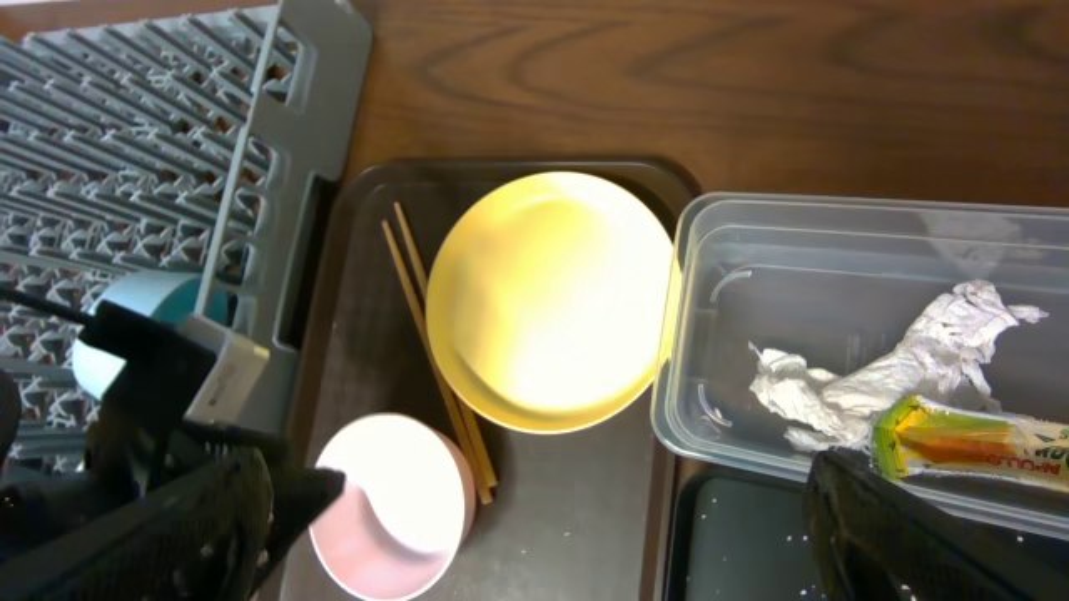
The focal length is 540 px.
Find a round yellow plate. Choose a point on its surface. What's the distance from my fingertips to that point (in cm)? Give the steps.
Where the fingertips would meet: at (528, 497), depth ≈ 9.5 cm
Round yellow plate: at (547, 289), depth ≈ 40.0 cm
Ahead = object depth − fingertip depth = 40.0 − 9.5 = 30.5 cm
Right of the fingertips ≈ 1.3 cm
Down from the fingertips ≈ -4.1 cm
Total distance = √(ahead² + right² + down²) = √(30.5² + 1.3² + (-4.1)²) = 30.8 cm
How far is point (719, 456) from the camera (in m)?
0.266
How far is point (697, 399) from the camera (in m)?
0.346
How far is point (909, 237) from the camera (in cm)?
29.2
